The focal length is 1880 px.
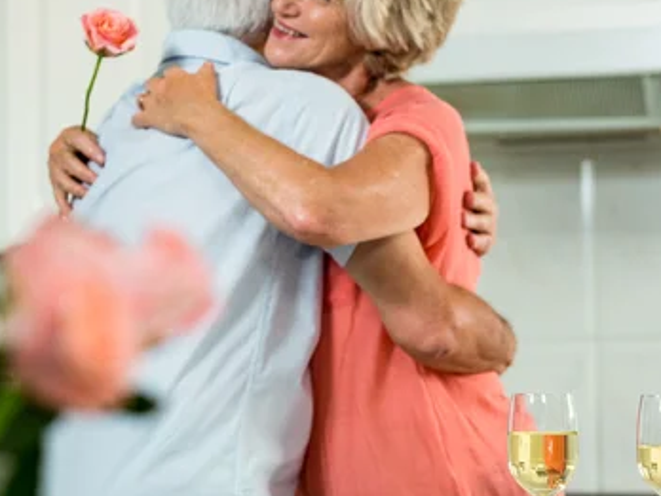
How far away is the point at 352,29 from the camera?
2105mm

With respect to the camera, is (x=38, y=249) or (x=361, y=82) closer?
(x=38, y=249)

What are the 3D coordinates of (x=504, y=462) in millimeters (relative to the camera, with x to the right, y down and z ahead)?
(190, 235, 2061)

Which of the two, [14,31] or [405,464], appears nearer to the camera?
[405,464]

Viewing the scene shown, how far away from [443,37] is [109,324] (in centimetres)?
165

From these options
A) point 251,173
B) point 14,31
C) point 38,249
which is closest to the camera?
point 38,249

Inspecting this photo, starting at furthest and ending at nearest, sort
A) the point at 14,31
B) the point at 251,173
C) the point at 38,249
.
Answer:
the point at 14,31, the point at 251,173, the point at 38,249

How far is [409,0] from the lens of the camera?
2.09 metres

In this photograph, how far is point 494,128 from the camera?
12.0 ft

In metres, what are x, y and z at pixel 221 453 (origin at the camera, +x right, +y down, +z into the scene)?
(-0.11, 0.21, 1.91)

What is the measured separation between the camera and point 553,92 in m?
3.57

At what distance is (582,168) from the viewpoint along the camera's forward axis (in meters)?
3.92

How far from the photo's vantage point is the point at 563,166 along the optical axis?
393 cm

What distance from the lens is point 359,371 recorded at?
2048 mm

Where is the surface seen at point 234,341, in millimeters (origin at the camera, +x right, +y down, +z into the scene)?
(-99, 96, 1934)

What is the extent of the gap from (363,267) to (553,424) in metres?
0.35

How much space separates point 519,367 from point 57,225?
342cm

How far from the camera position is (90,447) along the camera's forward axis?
6.21 ft

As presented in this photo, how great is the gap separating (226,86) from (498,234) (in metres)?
2.03

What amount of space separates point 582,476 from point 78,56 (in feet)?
4.40

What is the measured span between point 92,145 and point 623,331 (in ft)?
6.74

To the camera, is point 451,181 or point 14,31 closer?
point 451,181

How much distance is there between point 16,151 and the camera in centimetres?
384
